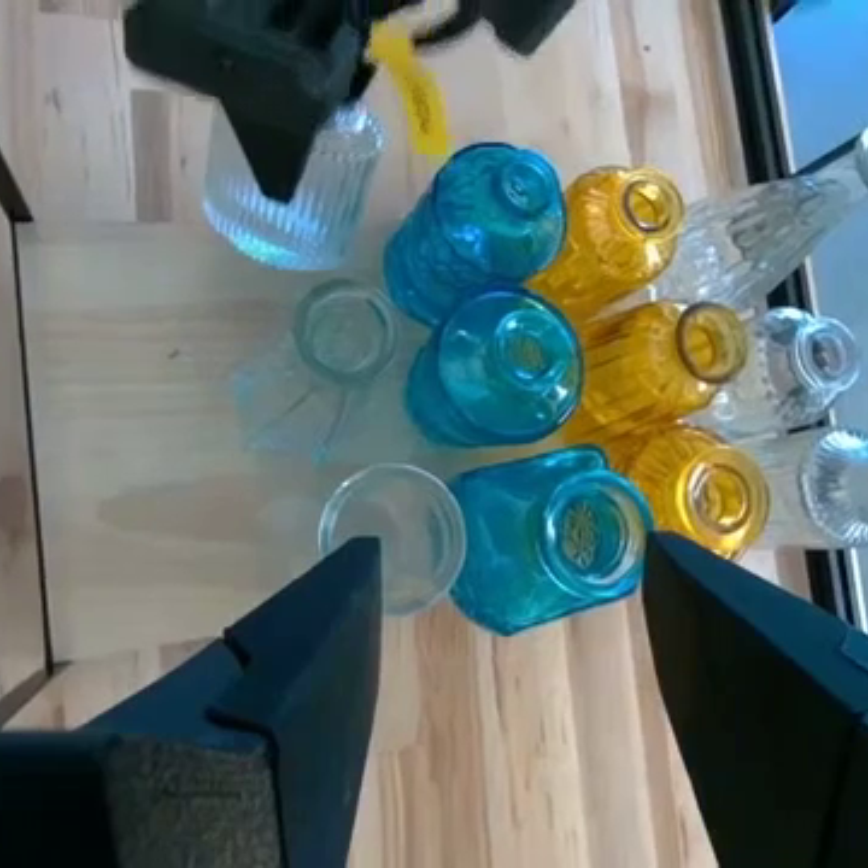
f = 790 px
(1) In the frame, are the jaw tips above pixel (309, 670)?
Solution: Yes.
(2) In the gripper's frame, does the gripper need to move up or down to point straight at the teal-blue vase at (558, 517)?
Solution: The gripper should go down.
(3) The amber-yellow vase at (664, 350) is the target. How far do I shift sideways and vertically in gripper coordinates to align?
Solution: Move 0.084 m right and 0.029 m down.
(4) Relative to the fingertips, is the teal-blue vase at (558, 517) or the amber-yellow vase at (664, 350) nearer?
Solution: It would be the teal-blue vase.
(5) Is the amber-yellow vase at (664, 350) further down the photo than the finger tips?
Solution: No.
